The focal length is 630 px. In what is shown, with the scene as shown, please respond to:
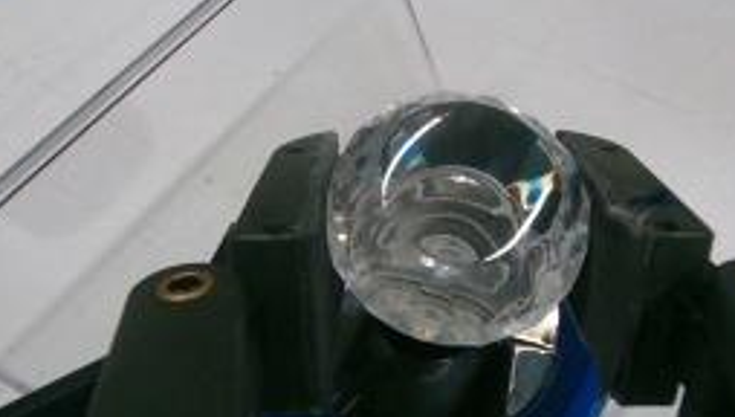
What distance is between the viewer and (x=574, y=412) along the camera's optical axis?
0.533ft

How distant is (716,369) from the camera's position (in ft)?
0.225

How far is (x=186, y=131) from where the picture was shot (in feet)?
0.782

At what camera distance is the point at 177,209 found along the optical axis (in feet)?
0.722

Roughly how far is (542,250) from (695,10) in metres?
0.233

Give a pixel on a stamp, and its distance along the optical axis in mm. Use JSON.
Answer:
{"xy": [458, 233], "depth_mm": 80}

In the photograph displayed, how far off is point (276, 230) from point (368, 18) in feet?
0.667

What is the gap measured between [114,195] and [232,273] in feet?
0.538

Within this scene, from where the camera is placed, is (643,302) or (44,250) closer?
(643,302)

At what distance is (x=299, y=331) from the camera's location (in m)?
0.080

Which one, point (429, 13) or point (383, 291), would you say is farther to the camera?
point (429, 13)

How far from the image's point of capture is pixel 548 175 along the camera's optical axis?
81mm

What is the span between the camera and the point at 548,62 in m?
0.247

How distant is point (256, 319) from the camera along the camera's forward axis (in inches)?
3.13

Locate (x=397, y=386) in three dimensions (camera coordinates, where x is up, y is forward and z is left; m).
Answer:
(-0.029, 0.103, -0.005)

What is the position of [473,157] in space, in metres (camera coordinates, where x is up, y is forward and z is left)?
(0.007, 0.081, -0.014)

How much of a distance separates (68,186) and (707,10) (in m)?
0.262

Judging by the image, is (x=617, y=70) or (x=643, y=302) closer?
(x=643, y=302)
